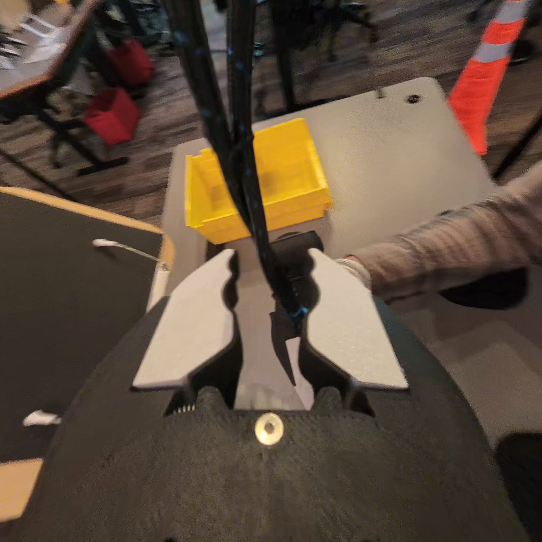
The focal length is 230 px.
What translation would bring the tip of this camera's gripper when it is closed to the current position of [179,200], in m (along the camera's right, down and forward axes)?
(-0.262, -0.192, 0.505)

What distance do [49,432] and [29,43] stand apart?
2851 millimetres

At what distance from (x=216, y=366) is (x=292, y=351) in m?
0.16

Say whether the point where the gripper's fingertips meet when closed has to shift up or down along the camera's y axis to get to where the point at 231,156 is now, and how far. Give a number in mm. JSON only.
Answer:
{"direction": "up", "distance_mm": 35}

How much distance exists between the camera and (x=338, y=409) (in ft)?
0.18

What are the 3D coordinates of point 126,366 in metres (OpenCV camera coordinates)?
(-0.042, 0.028, 0.065)

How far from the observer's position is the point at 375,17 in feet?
6.79

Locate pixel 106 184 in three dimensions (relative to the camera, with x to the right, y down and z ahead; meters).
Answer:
(-1.490, -0.784, 2.053)

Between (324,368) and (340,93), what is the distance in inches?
89.86

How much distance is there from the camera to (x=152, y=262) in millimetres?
345

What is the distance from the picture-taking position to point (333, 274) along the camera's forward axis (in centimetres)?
10.4

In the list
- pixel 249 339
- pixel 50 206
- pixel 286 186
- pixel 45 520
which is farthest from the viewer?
pixel 286 186

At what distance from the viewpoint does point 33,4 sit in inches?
80.02

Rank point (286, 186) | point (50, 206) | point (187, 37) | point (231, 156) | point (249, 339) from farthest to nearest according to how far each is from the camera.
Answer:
1. point (286, 186)
2. point (249, 339)
3. point (50, 206)
4. point (231, 156)
5. point (187, 37)

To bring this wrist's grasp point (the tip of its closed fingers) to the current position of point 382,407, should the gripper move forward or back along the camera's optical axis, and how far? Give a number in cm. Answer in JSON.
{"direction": "back", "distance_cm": 8.6}

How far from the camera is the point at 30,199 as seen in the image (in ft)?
0.97

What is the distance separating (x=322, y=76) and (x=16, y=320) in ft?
8.11

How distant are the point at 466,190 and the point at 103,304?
2.174 ft

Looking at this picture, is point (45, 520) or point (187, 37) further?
point (187, 37)

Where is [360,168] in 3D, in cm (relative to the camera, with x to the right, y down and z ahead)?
(21.2, -24.4, 53.9)

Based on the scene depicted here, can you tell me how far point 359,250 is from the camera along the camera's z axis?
30.4 centimetres

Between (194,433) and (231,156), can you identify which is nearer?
(194,433)

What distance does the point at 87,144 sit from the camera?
7.945 ft

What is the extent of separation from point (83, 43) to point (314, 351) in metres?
2.86

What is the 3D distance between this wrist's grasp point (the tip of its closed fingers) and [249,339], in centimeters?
33.4

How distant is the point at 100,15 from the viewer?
7.040ft

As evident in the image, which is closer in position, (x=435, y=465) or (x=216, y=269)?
(x=435, y=465)
